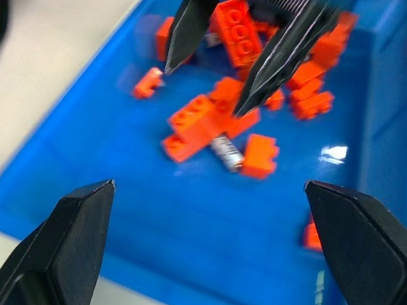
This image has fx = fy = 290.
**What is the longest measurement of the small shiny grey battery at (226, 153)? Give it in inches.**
1.2 inches

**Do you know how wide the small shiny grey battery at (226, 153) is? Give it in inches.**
0.6 inches

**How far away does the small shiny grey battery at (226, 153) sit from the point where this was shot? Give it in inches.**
8.6 inches

